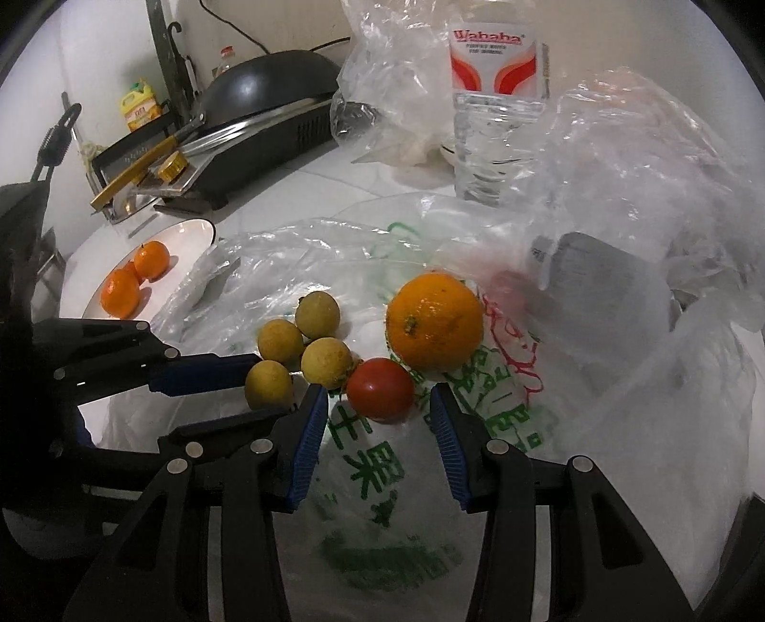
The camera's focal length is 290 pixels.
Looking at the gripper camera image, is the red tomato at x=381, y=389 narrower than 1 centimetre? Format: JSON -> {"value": false}
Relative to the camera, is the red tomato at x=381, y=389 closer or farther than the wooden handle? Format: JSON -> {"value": "closer"}
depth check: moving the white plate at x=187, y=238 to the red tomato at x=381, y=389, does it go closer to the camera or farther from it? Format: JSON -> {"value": "closer"}
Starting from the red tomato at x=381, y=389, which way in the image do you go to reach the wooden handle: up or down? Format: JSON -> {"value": "up"}
